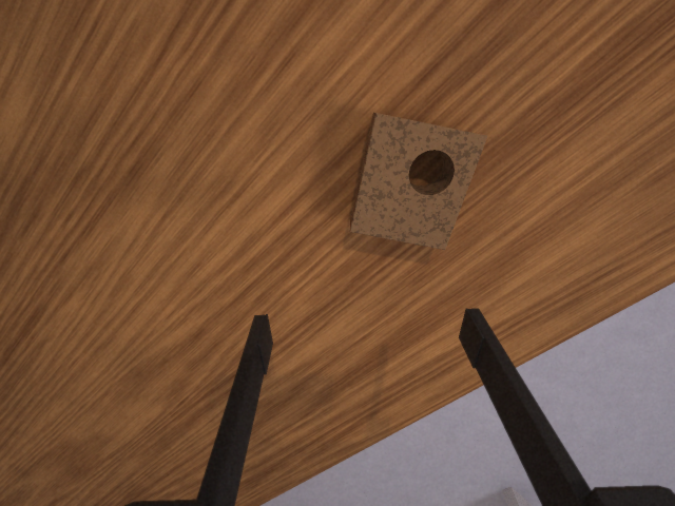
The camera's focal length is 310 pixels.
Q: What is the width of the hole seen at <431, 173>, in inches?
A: 1
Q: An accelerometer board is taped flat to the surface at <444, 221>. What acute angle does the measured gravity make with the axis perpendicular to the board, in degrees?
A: 0
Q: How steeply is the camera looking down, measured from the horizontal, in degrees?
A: 65
